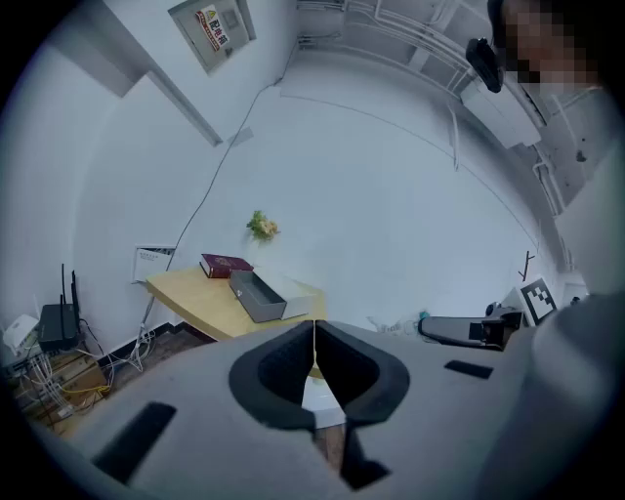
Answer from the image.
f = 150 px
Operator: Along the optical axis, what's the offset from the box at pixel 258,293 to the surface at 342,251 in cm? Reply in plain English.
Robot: Roughly 33.0cm farther from the camera.
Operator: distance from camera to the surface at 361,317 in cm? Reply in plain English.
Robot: Somewhere near 85.1cm.
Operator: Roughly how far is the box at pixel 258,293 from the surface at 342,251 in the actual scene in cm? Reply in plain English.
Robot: 52.7cm
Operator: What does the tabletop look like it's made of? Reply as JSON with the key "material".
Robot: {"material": "wood"}
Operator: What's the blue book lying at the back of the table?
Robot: The book-like item at the back of the table is dark red, not blue.
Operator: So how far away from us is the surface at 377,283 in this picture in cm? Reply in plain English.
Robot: Somewhere near 85.0cm.
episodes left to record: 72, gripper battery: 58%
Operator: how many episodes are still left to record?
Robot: There are 72 episodes left to record.
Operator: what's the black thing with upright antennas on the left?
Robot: a wireless router
